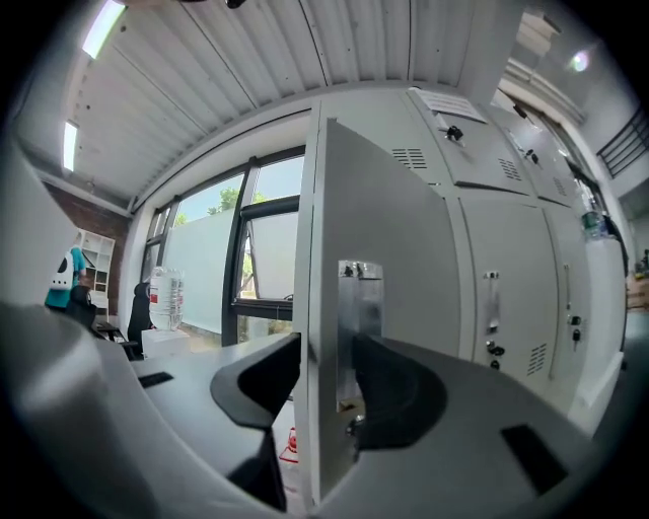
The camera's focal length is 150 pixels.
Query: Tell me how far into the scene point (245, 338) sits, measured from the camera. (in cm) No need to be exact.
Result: About 122 centimetres.
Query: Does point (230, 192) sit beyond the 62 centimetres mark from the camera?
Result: Yes.
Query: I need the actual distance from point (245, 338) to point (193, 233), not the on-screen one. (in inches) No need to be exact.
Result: About 56 inches.
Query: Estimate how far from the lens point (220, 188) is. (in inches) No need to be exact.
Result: About 61 inches.
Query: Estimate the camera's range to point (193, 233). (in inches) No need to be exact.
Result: About 60 inches.
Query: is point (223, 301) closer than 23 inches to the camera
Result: No.
